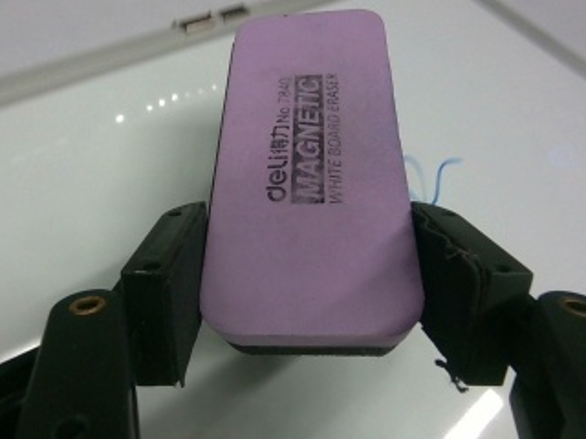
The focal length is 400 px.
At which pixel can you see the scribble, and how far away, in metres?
[438,178], 0.201 metres

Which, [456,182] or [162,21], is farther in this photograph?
[162,21]

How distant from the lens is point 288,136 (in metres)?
0.111

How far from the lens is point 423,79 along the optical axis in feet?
0.786

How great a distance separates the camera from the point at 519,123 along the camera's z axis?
0.239 meters

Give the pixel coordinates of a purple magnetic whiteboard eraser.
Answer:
(312, 172)

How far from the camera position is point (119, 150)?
164 mm

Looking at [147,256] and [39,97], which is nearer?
[147,256]

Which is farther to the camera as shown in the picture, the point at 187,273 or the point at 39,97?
the point at 39,97

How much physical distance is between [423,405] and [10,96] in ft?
0.683

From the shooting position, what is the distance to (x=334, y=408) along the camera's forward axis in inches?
5.26

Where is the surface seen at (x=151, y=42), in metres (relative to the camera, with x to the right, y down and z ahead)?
(-0.073, -0.091, 0.200)

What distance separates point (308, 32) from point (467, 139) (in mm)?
122

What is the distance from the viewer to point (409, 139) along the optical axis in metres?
0.209

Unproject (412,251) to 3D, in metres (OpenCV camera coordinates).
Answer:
(0.027, 0.007, 0.093)

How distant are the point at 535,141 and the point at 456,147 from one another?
5.5 cm

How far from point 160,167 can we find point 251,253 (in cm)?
9.1

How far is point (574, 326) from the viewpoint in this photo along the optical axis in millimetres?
65

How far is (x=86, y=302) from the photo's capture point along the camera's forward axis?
0.224 ft
